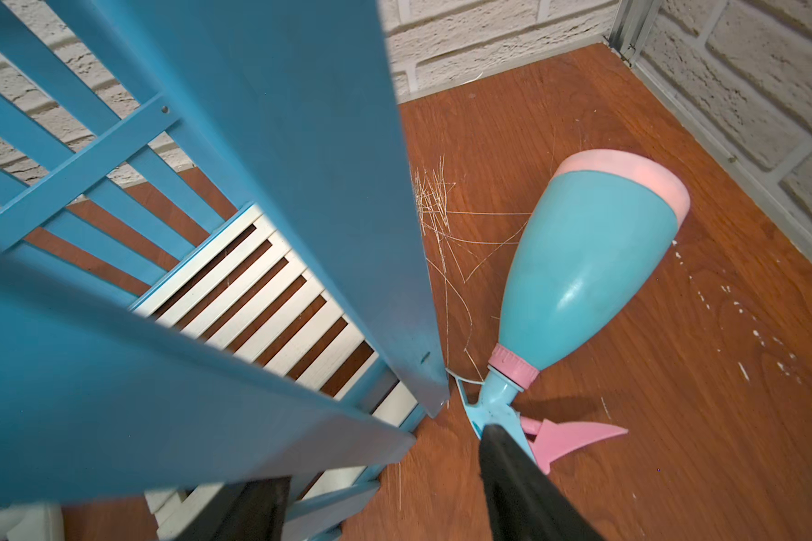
Distance from the claw tips to the light-blue spray bottle located at x=592, y=257 is estimated at 6.4 inches.
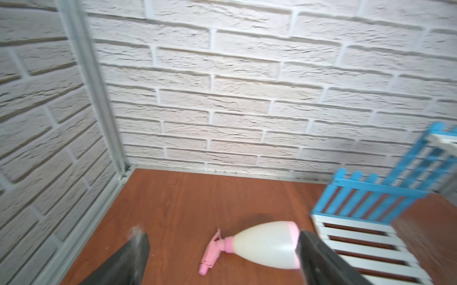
Distance from the claw tips to the cream-pink cone bottle located at x=267, y=244 is estimated at 10.8 inches.
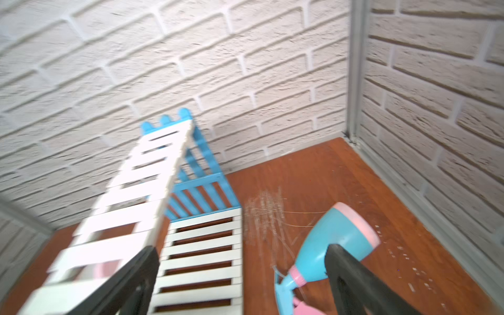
Distance from the claw tips to the blue-and-white shelf rack located at x=201, y=245 is estimated at 15.6 inches.
